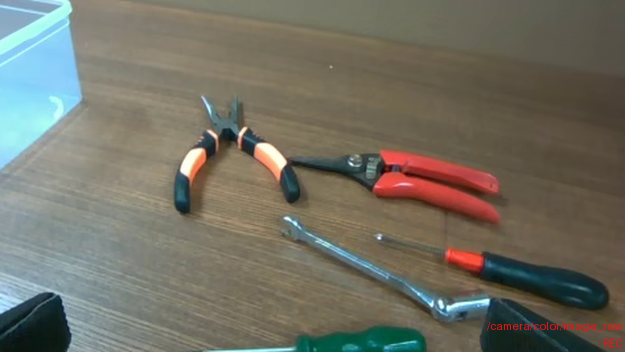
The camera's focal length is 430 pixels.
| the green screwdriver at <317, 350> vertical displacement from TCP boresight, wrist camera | down: 5 inches |
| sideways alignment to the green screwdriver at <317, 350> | right: 1 inch |
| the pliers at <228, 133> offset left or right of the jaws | left: 2 inches |
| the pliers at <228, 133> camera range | 16 inches |
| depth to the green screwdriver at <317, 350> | 9 inches |
